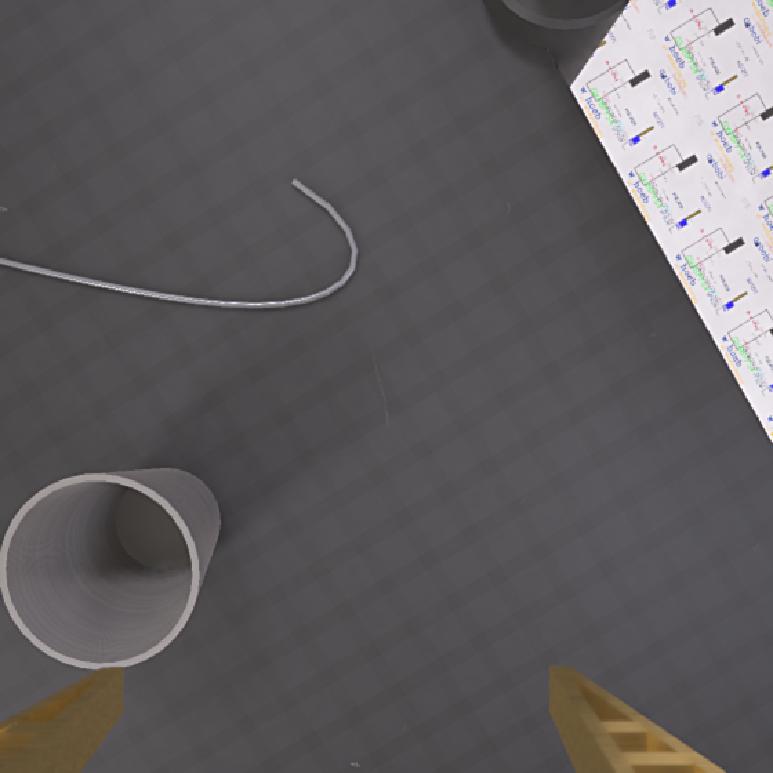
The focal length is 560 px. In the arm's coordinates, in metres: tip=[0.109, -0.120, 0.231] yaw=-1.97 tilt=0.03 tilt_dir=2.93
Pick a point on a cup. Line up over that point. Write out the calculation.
Cup: pixel (109, 563)
Where the gripper would land: (367, 467)
Gap right in the picture ≈ -0.138 m
Gap up in the picture ≈ -0.048 m
Picture right, in the arm's axes = (cos(yaw), sin(yaw)) = (cos(-1.97), sin(-1.97)) = (-0.389, -0.921)
Picture up, in the arm's axes = (-sin(yaw), cos(yaw)) = (0.921, -0.389)
Move = gap right · picture right + gap up · picture up = -0.138 · (-0.389, -0.921) + (-0.048) · (0.921, -0.389) = (0.009, 0.146) m
New position = tip + move = (0.109, -0.120) + (0.009, 0.146) = (0.118, 0.026) m
Length of the move = √(0.009² + 0.146²) = 0.146 m
Lined up before the move (within 0.02 m)? 0.146 ≥ 0.02, so no
